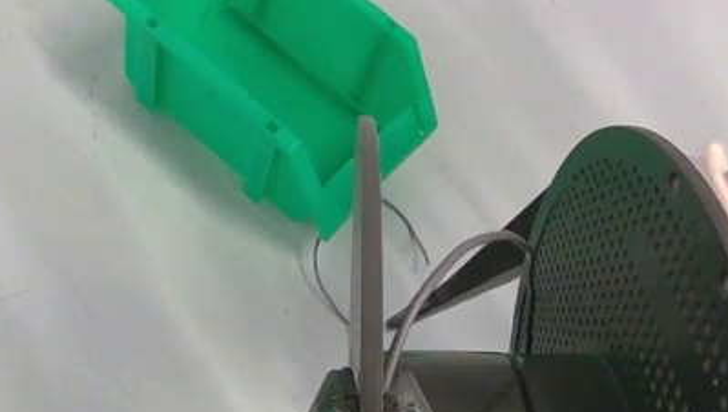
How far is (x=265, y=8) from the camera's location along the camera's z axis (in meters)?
0.543

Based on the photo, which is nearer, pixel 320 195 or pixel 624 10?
pixel 320 195

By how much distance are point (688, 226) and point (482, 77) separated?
46.5cm

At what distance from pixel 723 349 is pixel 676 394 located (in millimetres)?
18

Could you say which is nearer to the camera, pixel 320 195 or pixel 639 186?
pixel 639 186

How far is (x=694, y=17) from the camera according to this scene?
0.710 m

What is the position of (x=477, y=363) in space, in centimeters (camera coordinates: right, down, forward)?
(2.8, 3.9, 19.2)

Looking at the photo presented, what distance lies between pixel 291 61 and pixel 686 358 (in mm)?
442

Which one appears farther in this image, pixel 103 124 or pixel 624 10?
pixel 624 10

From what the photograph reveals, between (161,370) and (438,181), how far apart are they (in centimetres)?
22.6

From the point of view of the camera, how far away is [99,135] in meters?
0.489

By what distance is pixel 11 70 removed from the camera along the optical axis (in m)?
0.495

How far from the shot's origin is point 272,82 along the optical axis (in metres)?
0.542

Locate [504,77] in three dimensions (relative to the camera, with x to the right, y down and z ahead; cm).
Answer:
(10.7, -9.6, 60.8)

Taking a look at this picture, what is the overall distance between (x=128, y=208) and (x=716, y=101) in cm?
48.4

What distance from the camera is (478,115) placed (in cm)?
58.2

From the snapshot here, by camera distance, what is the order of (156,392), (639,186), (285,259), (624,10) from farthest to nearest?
1. (624,10)
2. (285,259)
3. (156,392)
4. (639,186)

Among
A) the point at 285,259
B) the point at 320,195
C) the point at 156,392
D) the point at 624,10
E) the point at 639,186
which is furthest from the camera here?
the point at 624,10

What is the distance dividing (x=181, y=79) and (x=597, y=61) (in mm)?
349

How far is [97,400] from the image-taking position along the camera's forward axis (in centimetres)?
41.0

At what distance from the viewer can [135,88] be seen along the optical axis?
498mm

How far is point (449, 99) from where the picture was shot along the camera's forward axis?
22.89 inches

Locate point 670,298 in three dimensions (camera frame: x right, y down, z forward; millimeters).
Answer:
(61, 18, 154)
